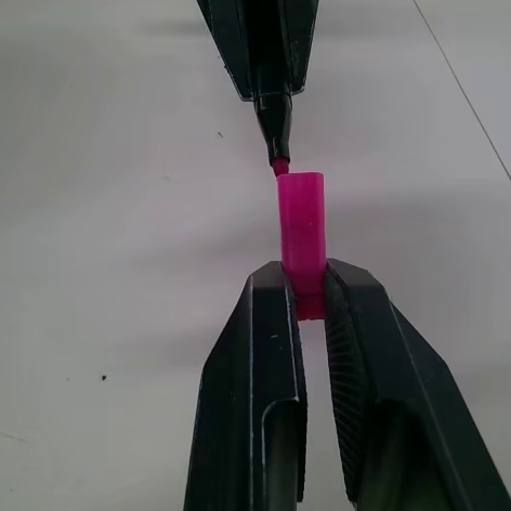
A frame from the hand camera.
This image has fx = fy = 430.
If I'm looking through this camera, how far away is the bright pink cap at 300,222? 9.4 cm
